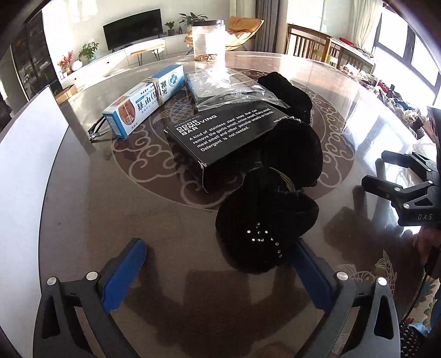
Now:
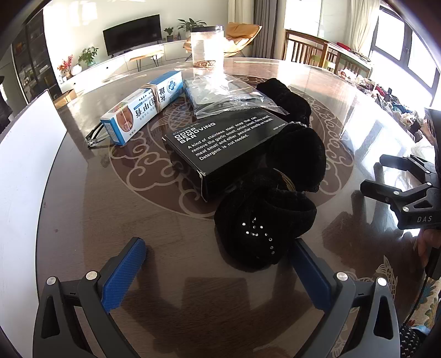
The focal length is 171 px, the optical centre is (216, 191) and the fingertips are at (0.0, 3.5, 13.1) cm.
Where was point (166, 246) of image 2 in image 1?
[167, 238]
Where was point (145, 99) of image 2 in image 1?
[147, 92]
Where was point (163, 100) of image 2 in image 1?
[164, 93]
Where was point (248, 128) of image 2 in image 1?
[249, 120]
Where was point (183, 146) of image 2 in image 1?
[185, 138]
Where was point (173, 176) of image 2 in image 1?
[175, 167]
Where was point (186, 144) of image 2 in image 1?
[188, 136]
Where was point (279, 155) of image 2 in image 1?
[274, 150]
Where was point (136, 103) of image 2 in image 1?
[138, 97]
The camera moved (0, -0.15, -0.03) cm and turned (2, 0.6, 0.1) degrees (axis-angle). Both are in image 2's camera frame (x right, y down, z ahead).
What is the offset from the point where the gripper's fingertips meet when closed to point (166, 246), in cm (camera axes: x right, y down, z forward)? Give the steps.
Same point in image 1: (167, 238)
Lens distortion: small
With the camera's turn undone = (167, 238) rotated by (-2, -0.6, -0.1) degrees = (165, 245)
Shift in x = 165 - 166 = -1 px, too small to triangulate
Depth by eye ≈ 11.5 cm
Right of the camera ≈ -3.6 cm
Down from the camera ≈ 3.9 cm
From the fingertips = (right, down, depth) - fingertips = (-3.6, 3.9, 11.5) - (0.0, 3.5, 13.1) = (-3.6, 0.4, -1.6) cm
Would closing now pinch that exact spot? maybe
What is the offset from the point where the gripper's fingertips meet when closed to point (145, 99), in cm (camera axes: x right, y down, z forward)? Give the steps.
Same point in image 1: (147, 92)
Lens distortion: too large to triangulate
Depth by eye ≈ 17.6 cm
Right of the camera ≈ -8.8 cm
Down from the camera ≈ -11.5 cm
From the fingertips = (right, down, depth) - fingertips = (-8.8, -11.5, 17.6) - (0.0, 3.5, 13.1) = (-8.8, -15.0, 4.5) cm
Would closing now pinch that exact spot? no
